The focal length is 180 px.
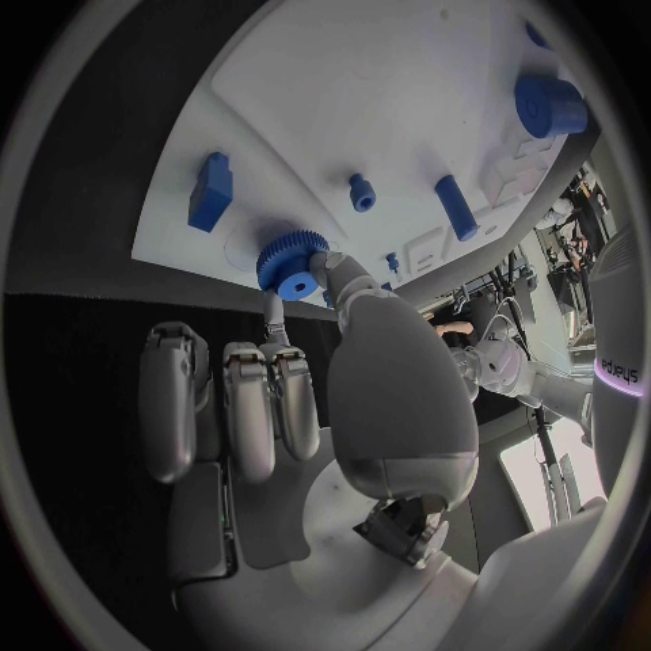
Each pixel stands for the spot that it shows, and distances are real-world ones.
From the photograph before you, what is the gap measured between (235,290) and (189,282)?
0.049m

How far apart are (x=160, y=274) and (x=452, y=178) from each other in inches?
8.85

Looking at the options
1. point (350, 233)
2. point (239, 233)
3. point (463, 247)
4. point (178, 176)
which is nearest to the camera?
point (178, 176)

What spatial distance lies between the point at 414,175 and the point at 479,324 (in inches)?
67.18

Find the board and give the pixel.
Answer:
(380, 95)

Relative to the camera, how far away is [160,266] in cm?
10.6

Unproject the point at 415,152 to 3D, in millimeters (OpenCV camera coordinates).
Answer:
(51, -74, 73)

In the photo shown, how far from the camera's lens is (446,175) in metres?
0.090

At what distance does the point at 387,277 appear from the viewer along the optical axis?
275 millimetres

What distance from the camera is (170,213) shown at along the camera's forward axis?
7.3 centimetres

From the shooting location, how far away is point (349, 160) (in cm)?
7.4

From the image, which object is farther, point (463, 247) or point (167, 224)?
point (463, 247)

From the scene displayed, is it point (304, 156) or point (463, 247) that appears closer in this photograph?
point (304, 156)

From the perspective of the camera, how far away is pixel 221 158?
0.061 m

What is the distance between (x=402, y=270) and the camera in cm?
26.2

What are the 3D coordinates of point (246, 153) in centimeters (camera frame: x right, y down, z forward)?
(-3.4, -6.3, 6.6)

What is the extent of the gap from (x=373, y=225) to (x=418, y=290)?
38.9 centimetres

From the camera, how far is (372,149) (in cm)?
7.0
